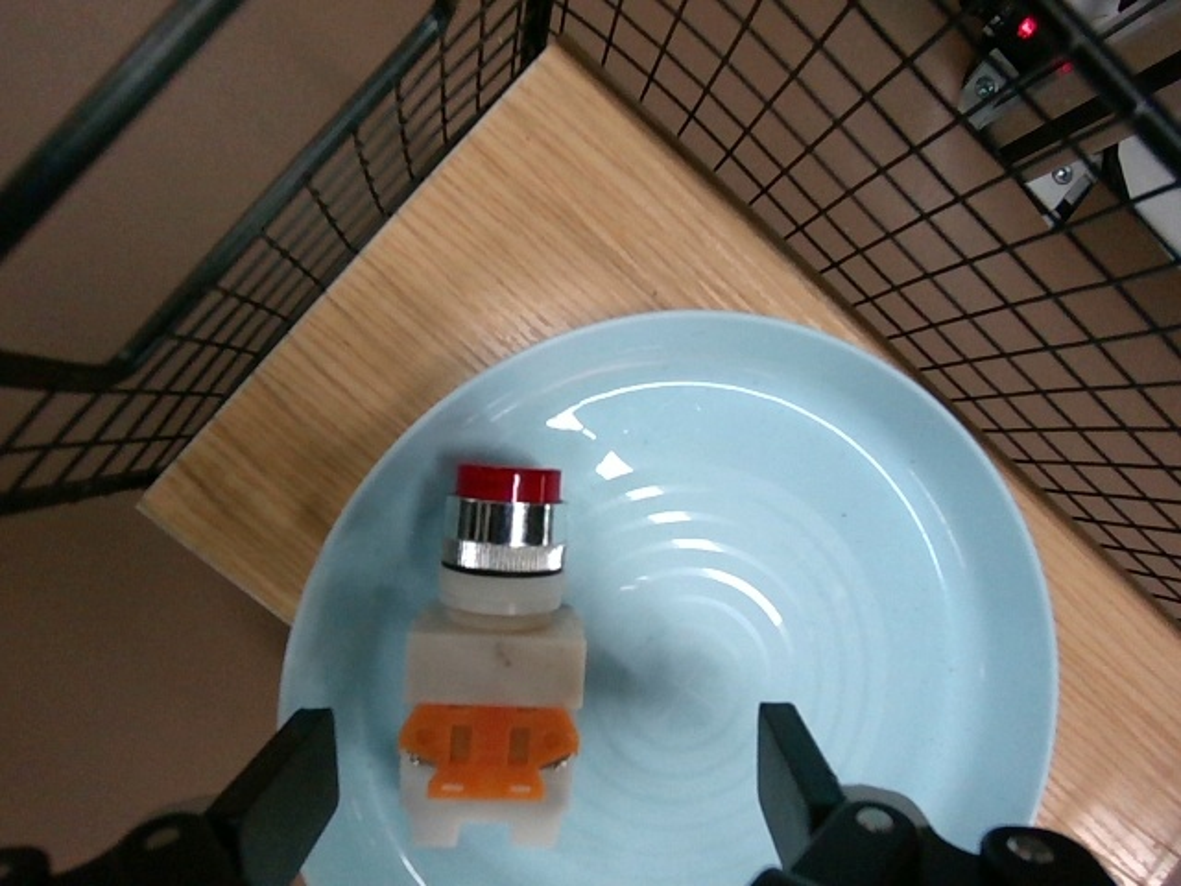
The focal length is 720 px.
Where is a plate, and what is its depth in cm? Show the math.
Location: (794, 530)
Edges: (303, 598), (1047, 598)
Apparent span = 1047 − 303 = 744 px
True span ≈ 17.3 cm
Depth = focal length × true span ÷ apparent span = 720 × 17.3 ÷ 744 = 16.7 cm
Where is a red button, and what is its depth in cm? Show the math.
Location: (477, 480)
Edges: (456, 480), (559, 487)
Apparent span = √((559 − 456)² + (487 − 480)²) = 103 px
True span ≈ 2.2 cm
Depth = focal length × true span ÷ apparent span = 720 × 2.2 ÷ 103 = 15.4 cm
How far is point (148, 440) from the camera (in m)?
0.16
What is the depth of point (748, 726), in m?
0.18
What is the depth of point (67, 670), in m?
0.31
